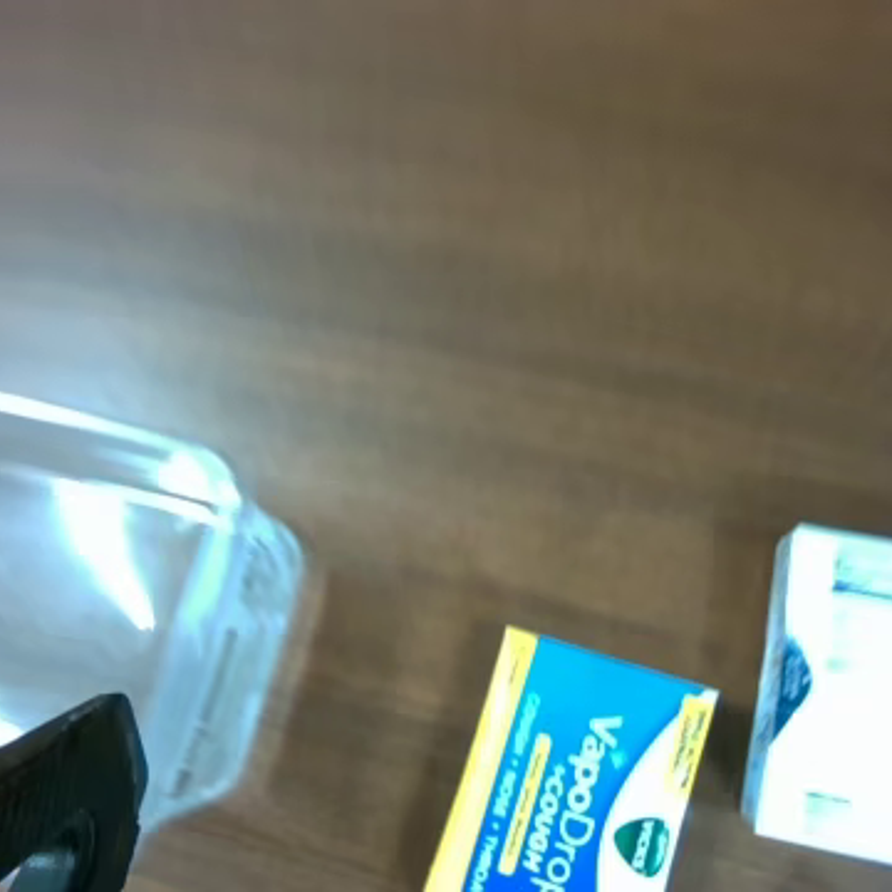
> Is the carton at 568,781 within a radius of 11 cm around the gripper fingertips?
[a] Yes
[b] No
b
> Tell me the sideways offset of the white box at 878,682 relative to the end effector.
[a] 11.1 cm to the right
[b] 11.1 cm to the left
a
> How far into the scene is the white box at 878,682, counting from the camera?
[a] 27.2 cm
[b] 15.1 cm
a
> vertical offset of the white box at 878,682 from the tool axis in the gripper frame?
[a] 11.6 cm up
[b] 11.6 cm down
b
